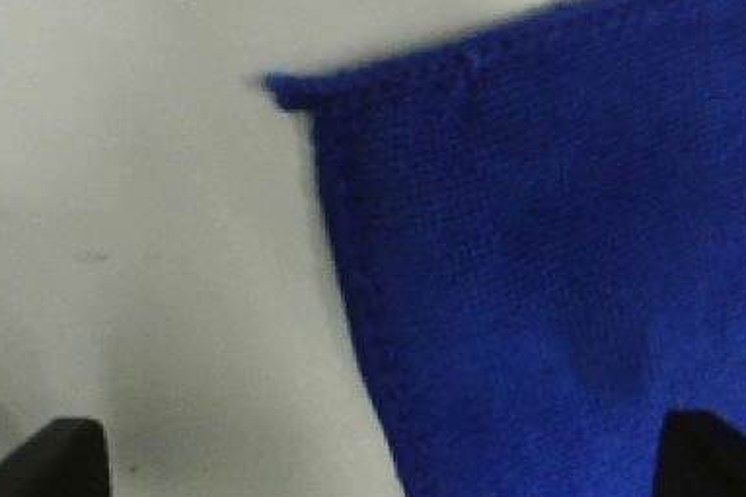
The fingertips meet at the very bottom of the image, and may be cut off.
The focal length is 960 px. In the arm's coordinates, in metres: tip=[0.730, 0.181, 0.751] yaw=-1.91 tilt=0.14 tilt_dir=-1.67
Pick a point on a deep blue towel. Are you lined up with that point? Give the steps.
Deep blue towel: at (709, 186)
Spot straight below the gripper: (359, 410)
Offset right in the picture: about 0.049 m
Offset up in the picture: about 0.033 m
Picture right, in the arm's axes = (cos(yaw), sin(yaw)) = (cos(-1.91), sin(-1.91)) = (-0.333, -0.943)
Picture up, in the arm's axes = (-sin(yaw), cos(yaw)) = (0.943, -0.333)
Move = offset right * picture right + offset up * picture up = 0.049 * (-0.333, -0.943) + 0.033 * (0.943, -0.333) = (0.015, -0.057) m
Goal = tip + move = (0.730, 0.181) + (0.015, -0.057) = (0.745, 0.124) m
Distance to move = sqrt(0.015^2 + (-0.057)^2) = 0.059 m
Lined up (within 0.02 m)? 0.059 >= 0.02, so no
